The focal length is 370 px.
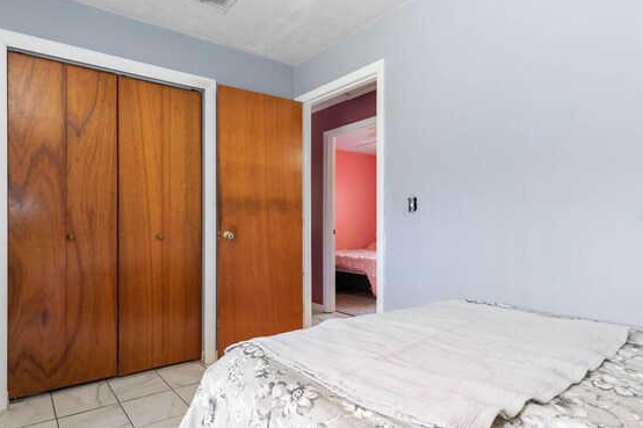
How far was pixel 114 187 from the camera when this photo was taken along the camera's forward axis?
246 cm

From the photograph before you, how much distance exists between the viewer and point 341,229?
20.6 feet

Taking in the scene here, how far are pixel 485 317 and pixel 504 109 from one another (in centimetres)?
111

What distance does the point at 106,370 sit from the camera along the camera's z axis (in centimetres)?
242

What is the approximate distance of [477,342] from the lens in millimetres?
1017

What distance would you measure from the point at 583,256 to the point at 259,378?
1.49m

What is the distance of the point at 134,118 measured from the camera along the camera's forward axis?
2.56 meters

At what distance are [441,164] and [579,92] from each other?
2.33ft

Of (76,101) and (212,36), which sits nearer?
(76,101)

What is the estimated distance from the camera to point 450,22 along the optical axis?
212cm

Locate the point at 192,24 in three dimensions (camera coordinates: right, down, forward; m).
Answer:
(-0.92, -1.34, 2.60)

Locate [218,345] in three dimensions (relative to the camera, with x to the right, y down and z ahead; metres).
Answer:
(-0.77, 0.98, 2.73)

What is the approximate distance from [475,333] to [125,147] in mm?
2429

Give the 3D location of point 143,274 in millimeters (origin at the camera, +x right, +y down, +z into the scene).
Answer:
(-1258, 426, 2566)

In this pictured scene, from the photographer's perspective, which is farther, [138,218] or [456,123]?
[138,218]

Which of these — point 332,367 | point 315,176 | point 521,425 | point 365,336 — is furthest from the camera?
point 315,176

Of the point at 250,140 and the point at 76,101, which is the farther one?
the point at 250,140

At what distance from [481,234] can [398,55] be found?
4.15 feet

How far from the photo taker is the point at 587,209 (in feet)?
5.25

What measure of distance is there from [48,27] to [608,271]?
3.22 m

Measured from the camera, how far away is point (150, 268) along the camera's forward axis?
2.60 metres

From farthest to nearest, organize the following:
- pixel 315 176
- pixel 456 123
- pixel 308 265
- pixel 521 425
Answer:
1. pixel 315 176
2. pixel 308 265
3. pixel 456 123
4. pixel 521 425

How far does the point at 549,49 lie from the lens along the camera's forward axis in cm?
173
